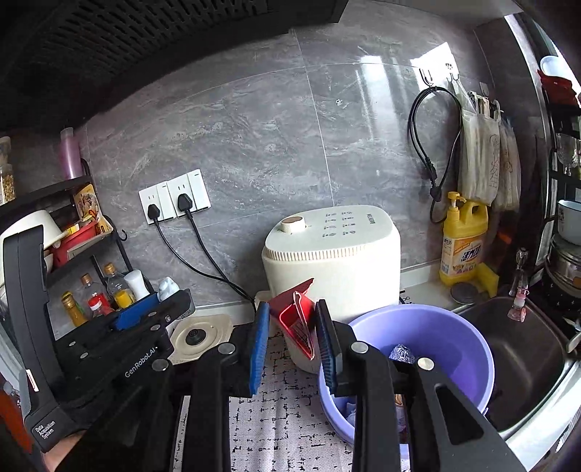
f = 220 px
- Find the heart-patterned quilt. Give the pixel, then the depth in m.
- not in this picture
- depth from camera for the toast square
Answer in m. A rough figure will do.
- not in this picture
- Point to the cream cooker, then give the depth in m.
- (338, 268), 0.26 m
